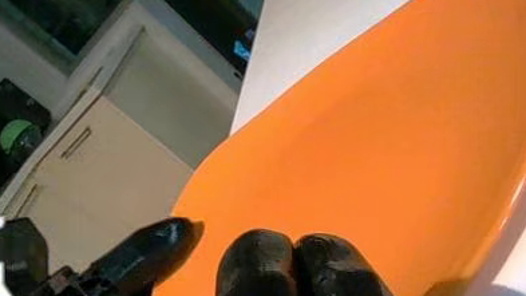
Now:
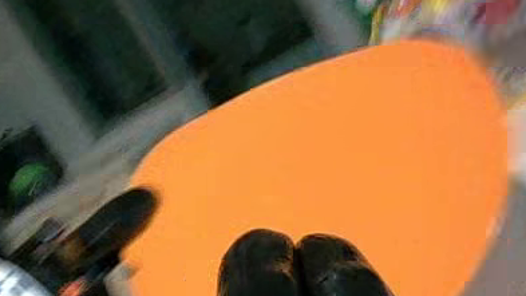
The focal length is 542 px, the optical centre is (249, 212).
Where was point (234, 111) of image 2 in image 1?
moved
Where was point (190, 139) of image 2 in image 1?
moved
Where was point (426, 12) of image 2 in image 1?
out of view
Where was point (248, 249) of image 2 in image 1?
on the gripper
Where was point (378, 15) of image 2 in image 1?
out of view
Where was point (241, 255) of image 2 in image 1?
on the gripper
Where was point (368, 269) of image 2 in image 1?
on the gripper
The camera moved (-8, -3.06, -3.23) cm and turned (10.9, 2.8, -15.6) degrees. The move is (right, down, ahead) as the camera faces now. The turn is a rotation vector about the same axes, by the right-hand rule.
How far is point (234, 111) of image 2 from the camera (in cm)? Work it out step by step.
In image 1: it moved, so can't triangulate
Depth ≈ 36.0 cm
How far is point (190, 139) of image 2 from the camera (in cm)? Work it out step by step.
In image 1: it moved, so can't triangulate
Depth ≈ 36.8 cm
